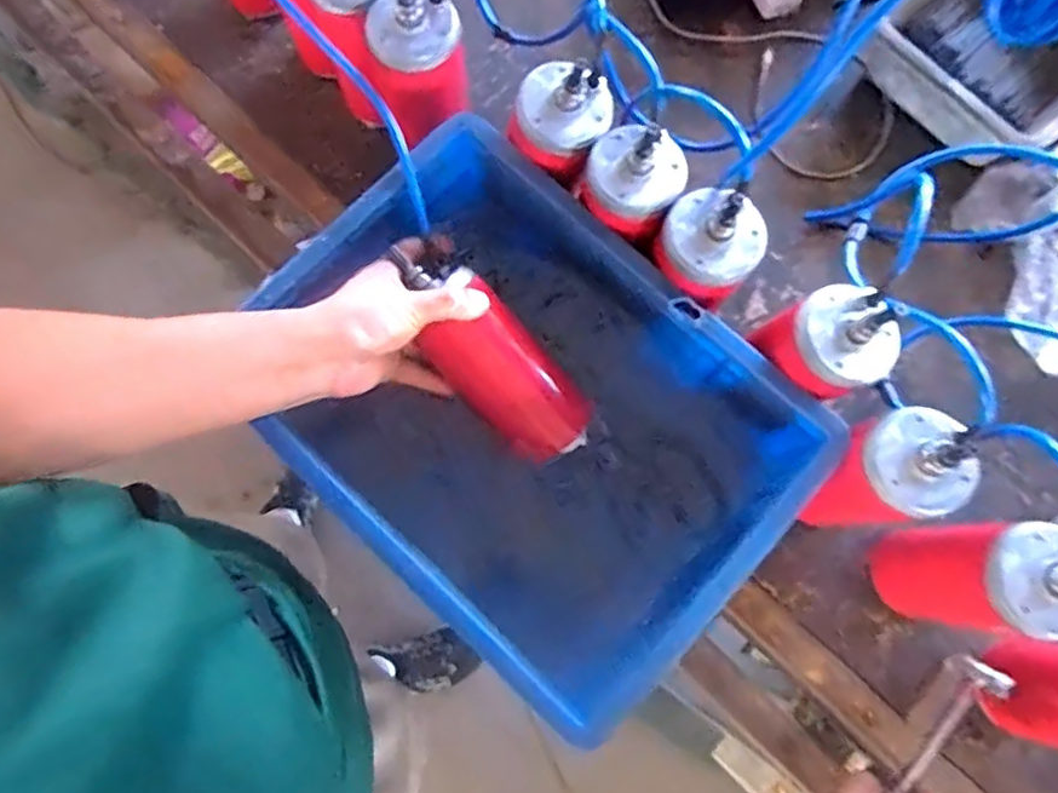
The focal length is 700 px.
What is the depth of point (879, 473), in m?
0.50
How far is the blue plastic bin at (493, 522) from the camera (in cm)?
57.1
